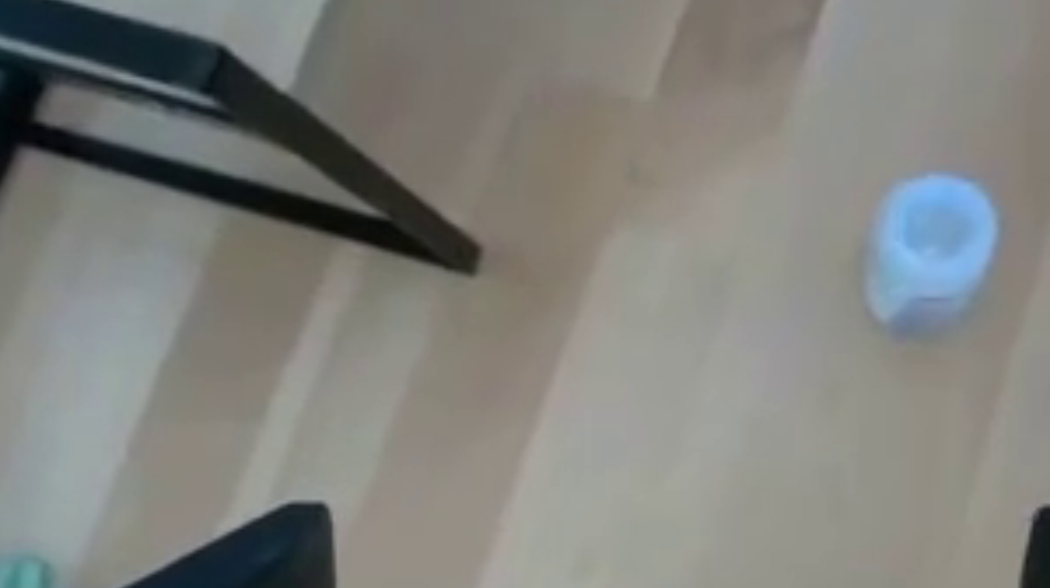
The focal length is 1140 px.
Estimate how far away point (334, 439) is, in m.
0.399
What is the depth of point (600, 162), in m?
0.402
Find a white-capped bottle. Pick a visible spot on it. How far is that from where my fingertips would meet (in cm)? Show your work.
Where the fingertips would meet: pixel (678, 576), depth: about 11.0 cm
White-capped bottle: pixel (932, 246), depth: about 32.6 cm
Ahead = object depth - fingertip depth = 32.6 - 11.0 = 21.6 cm
Right of the fingertips: about 9.3 cm
Down from the fingertips: about -5.7 cm
Straight-line distance = sqrt(ahead^2 + right^2 + down^2) = sqrt(21.6^2 + 9.3^2 + (-5.7)^2) = 24.2 cm
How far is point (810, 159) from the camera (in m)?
0.387
